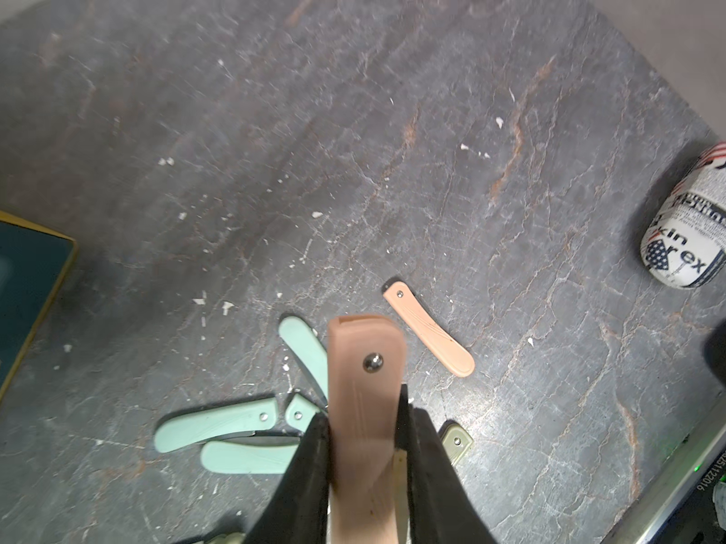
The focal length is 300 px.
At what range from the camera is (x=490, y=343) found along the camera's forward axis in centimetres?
27.8

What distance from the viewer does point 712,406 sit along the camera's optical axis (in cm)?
27.9

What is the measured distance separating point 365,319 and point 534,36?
0.391 m

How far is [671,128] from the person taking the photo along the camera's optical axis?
31.1cm

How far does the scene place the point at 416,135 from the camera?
0.979ft

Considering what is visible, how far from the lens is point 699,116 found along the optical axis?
1.031 ft

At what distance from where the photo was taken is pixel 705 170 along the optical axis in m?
0.275

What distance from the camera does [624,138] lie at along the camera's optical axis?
307 mm

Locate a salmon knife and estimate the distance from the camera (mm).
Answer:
[358, 348], 80 mm

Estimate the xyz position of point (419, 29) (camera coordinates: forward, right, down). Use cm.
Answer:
(31.2, 5.9, -24.0)

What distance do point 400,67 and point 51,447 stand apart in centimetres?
44.2

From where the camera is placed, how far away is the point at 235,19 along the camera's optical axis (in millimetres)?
305

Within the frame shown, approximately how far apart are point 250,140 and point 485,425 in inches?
12.89

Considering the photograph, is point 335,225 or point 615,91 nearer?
point 335,225

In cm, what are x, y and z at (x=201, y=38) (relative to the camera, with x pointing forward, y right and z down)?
(30.1, -16.2, -22.0)

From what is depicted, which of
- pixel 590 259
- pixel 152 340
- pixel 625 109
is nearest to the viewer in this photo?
pixel 152 340

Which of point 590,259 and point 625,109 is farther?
point 625,109

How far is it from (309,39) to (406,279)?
0.819 feet
